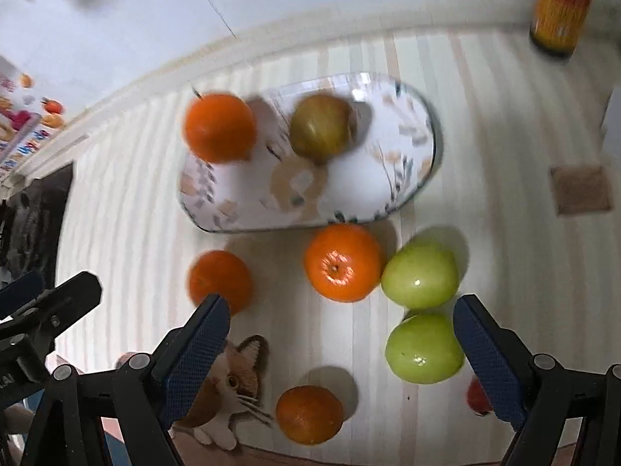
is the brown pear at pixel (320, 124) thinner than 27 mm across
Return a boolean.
false
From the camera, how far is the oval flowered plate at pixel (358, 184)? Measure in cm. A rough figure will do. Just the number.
29
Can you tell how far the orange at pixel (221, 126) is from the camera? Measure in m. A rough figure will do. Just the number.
0.28
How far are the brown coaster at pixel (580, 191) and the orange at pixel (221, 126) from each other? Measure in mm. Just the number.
367
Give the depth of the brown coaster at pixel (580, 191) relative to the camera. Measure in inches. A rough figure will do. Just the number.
9
